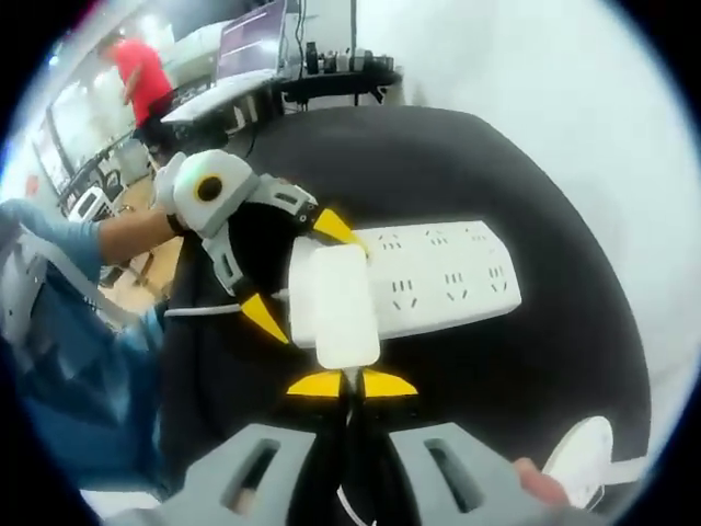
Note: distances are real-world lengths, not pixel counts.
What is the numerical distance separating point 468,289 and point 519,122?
1.773 ft

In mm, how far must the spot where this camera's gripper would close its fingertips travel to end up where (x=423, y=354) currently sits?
68

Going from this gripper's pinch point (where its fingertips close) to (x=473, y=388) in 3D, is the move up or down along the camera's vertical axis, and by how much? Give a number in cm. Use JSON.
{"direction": "down", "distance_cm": 4.7}

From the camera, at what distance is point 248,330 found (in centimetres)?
18.8

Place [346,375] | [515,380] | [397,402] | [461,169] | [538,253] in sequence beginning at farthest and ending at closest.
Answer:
[461,169] → [538,253] → [515,380] → [346,375] → [397,402]

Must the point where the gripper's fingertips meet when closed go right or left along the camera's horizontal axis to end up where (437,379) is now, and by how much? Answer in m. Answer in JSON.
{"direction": "right", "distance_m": 0.057}

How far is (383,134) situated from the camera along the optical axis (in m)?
0.39

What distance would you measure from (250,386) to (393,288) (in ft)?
0.47

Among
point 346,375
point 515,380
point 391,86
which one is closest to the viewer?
point 346,375

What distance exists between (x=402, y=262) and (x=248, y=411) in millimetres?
179

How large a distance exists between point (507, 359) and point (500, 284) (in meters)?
0.07

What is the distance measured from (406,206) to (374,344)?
205 millimetres

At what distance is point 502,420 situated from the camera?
0.13 m

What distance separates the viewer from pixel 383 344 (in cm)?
18.0

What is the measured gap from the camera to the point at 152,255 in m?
1.22

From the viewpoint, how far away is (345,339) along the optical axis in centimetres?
10.8

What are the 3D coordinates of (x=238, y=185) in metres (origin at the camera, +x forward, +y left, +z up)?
(0.175, 0.098, 0.068)

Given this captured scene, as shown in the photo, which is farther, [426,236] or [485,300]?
[426,236]

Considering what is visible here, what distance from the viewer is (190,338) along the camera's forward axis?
18.0cm

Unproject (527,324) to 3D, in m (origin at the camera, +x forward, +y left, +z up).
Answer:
(0.180, -0.177, -0.060)

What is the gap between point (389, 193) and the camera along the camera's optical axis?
0.936 ft

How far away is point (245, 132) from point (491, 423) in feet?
2.16

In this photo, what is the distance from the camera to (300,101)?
97.9cm

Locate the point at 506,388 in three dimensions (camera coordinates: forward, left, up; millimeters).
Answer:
(149, -135, -108)

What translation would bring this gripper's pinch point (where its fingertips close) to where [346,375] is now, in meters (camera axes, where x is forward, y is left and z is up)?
(-0.024, 0.014, 0.002)

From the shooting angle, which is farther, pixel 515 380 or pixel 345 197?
pixel 345 197

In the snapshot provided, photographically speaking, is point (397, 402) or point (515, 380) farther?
point (515, 380)
